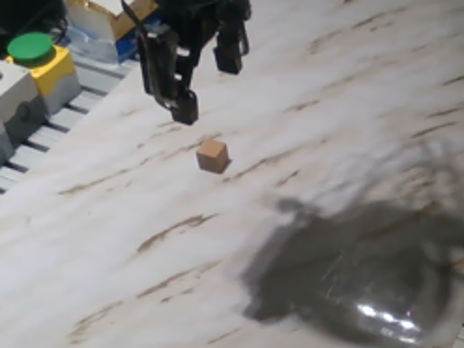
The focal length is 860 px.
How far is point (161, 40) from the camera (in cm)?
73.3
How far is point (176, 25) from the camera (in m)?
0.750
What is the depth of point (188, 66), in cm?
77.5
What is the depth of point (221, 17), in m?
0.791
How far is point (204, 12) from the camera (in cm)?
77.8
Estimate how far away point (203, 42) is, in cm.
79.1
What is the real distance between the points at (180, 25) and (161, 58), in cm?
3.6
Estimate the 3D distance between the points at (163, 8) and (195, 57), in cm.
5.2
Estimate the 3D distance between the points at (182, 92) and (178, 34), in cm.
5.4
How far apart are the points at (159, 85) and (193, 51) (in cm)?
4.3
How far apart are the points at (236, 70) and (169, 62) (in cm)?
13.1
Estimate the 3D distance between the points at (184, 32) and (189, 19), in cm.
1.3
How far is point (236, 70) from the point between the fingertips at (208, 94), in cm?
4.4
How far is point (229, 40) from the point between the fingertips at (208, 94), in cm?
5.7
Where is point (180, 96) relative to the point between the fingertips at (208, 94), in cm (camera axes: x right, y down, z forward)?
-1.8, 1.4, -5.7
